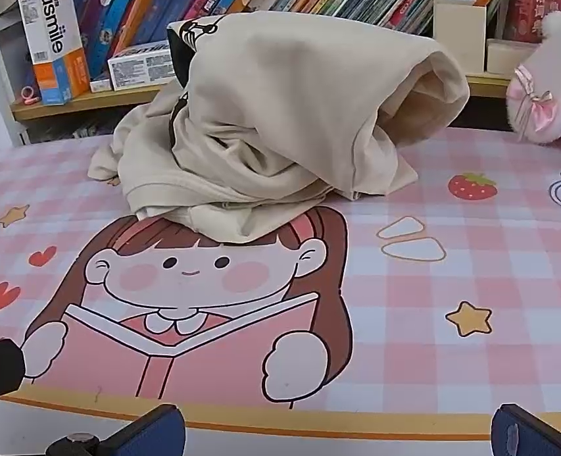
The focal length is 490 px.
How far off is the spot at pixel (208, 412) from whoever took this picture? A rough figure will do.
Roughly 0.22 m from the viewpoint.
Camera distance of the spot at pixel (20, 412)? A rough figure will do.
0.24 m.
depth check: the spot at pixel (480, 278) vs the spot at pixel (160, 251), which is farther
I'd go with the spot at pixel (160, 251).
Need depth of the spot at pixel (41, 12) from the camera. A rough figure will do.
Close to 0.48 m.
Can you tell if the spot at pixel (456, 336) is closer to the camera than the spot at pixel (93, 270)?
yes
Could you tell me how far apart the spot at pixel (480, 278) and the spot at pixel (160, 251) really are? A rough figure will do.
Estimated: 0.21 m.
